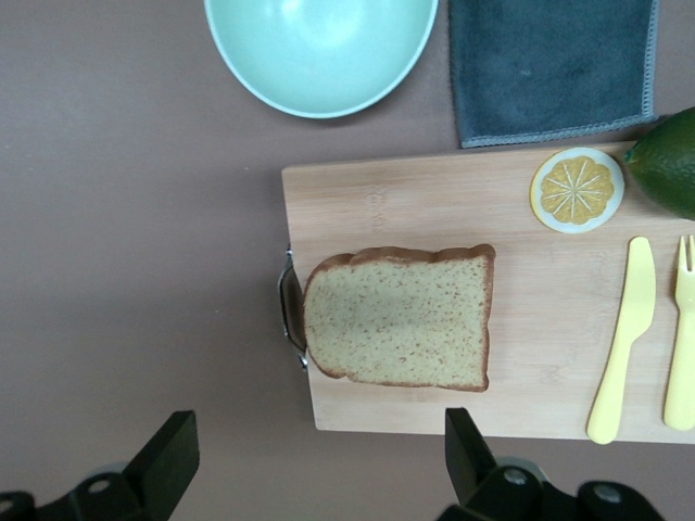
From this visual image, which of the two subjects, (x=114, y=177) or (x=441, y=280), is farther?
(x=114, y=177)

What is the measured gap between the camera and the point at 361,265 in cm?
30.8

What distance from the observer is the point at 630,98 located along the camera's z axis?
0.27 metres

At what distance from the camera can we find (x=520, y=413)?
346 millimetres

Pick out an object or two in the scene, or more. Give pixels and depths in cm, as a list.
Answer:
- yellow knife (622, 340): 30.9 cm

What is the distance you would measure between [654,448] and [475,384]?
166 mm

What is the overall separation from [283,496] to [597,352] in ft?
1.08

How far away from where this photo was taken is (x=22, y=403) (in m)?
0.45

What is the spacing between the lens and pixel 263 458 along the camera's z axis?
0.42 metres

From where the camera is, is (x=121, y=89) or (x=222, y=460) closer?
(x=121, y=89)

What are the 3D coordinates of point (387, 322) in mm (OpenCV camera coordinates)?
(28, 46, 321)

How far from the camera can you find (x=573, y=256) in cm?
29.8

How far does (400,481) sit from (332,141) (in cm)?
31.8

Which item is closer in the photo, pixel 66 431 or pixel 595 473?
pixel 595 473

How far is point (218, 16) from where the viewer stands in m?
0.25

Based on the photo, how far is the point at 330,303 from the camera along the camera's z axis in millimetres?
322

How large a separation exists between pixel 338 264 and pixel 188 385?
0.21 m

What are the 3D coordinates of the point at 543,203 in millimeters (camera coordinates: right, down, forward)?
(133, -40, 287)
